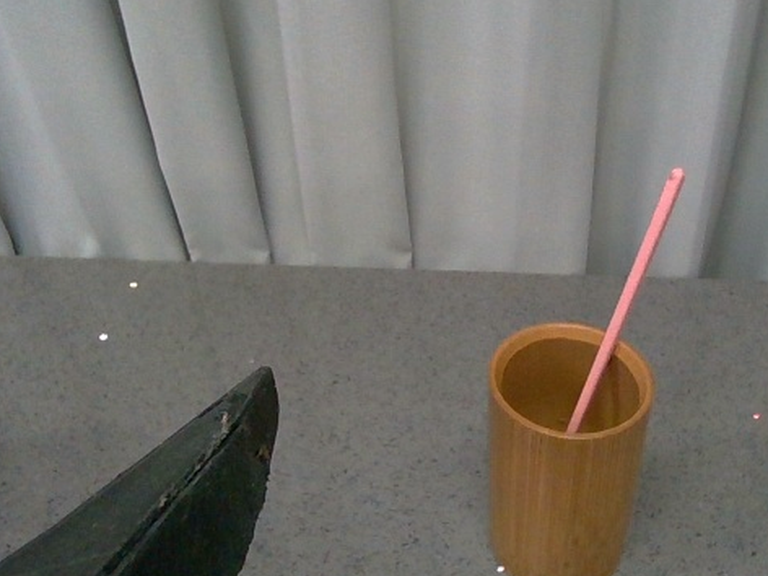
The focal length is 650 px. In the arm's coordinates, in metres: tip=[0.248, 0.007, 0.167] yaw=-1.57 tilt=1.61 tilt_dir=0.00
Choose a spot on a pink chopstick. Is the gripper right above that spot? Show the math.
Pink chopstick: pixel (674, 183)
Going straight down, the gripper lands: below the image
Error right in the image ≈ 0.088 m
Error up in the image ≈ 0.223 m
Image right, in the arm's axes = (cos(yaw), sin(yaw)) = (cos(-1.57), sin(-1.57)) = (0.001, -1.000)
Image up, in the arm's axes = (-sin(yaw), cos(yaw)) = (1.000, 0.001)
Move = error right × image right + error up × image up = 0.088 × (0.001, -1.000) + 0.223 × (1.000, 0.001) = (0.223, -0.088) m
Goal = tip + move = (0.248, 0.007) + (0.223, -0.088) = (0.471, -0.081) m
Length of the move = √(0.223² + (-0.088)²) = 0.240 m
Lined up (within 0.02 m)? 0.240 ≥ 0.02, so no
